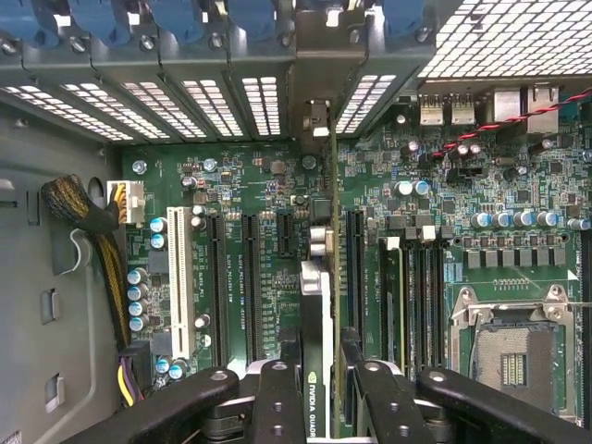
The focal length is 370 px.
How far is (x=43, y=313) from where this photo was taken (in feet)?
0.510

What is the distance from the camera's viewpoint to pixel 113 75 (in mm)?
115

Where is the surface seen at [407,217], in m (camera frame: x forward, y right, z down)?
(0.220, 0.068, -0.005)

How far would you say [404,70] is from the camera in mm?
120

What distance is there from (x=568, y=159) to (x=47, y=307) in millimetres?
294

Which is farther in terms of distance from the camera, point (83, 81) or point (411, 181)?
point (411, 181)

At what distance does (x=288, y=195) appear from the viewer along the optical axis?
0.219 m

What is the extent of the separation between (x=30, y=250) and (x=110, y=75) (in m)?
0.084

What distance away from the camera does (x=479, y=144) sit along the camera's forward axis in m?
0.219

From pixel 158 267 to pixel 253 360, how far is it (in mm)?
79

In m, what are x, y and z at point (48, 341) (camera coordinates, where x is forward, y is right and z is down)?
(0.157, -0.108, 0.050)

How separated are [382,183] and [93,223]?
15.5 centimetres

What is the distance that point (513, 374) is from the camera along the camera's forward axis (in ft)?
0.724

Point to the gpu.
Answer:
(315, 301)

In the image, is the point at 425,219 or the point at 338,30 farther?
the point at 425,219

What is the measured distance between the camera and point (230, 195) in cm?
21.9

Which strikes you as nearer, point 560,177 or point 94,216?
point 94,216

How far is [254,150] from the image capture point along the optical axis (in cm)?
21.9
